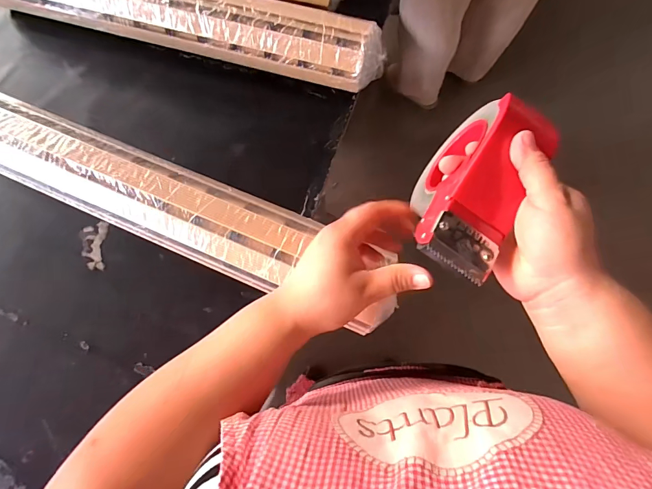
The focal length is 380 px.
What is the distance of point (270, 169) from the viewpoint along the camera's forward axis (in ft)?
1.738

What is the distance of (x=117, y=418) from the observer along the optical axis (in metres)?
0.290

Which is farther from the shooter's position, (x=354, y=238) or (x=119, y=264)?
(x=119, y=264)

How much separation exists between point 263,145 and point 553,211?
0.393m

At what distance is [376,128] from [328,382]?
1.174 meters

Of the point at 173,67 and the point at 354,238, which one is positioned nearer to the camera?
the point at 354,238

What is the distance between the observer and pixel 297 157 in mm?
534

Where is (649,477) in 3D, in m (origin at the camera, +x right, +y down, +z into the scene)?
(0.168, 0.120, 0.210)

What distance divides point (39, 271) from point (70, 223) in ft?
0.240

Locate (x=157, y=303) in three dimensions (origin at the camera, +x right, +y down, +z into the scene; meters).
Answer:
(-0.219, 0.074, 0.490)

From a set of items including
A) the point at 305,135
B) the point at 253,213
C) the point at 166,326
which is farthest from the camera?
the point at 305,135

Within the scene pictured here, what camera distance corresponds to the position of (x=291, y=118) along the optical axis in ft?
1.820

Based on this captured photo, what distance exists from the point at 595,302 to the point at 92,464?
0.368 m

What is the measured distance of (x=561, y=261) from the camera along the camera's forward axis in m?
0.270

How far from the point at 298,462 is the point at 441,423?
97 millimetres

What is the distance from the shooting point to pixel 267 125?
556 millimetres

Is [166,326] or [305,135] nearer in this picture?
[166,326]

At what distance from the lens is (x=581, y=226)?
0.891ft

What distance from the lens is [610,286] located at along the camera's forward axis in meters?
0.272

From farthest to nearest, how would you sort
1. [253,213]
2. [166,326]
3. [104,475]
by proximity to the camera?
[166,326] → [253,213] → [104,475]

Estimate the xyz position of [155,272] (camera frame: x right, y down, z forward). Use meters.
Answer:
(-0.225, 0.036, 0.498)

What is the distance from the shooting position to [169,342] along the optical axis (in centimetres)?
47.2

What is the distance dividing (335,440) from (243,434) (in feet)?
0.189
